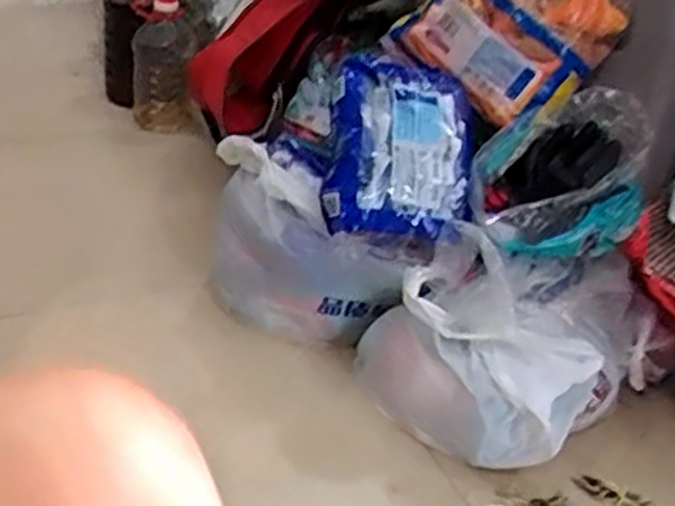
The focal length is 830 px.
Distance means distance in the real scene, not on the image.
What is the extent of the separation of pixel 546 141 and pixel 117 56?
96.2 cm

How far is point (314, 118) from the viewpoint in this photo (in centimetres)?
119.3

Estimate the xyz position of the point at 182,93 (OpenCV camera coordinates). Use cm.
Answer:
(-32.1, -33.1, 170.9)

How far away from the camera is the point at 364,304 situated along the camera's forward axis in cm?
108.7

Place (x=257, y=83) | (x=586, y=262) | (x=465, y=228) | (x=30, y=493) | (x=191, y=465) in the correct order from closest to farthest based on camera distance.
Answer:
(x=30, y=493) < (x=191, y=465) < (x=465, y=228) < (x=586, y=262) < (x=257, y=83)

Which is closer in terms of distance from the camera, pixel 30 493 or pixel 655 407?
pixel 30 493

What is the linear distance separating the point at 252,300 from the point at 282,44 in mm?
433

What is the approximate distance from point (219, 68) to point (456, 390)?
717 mm

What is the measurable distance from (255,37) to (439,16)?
1.348ft

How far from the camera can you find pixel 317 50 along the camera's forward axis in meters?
1.27

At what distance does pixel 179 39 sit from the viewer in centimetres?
163.1

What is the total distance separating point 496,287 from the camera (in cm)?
95.7

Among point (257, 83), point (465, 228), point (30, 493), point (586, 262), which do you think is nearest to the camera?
point (30, 493)

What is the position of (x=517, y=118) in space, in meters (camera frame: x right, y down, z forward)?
(0.214, -0.159, 0.981)

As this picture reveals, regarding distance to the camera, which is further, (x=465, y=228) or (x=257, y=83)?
(x=257, y=83)

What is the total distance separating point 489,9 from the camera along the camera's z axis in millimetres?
1010

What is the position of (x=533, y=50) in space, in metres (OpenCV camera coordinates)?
(0.235, -0.243, 0.990)

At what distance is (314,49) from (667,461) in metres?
0.78

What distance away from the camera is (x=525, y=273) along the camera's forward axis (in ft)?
3.41

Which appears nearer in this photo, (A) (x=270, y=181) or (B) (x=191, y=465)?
(B) (x=191, y=465)

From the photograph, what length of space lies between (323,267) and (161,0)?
0.81 m

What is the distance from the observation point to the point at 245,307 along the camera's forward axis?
1.13 m

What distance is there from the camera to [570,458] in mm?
1004
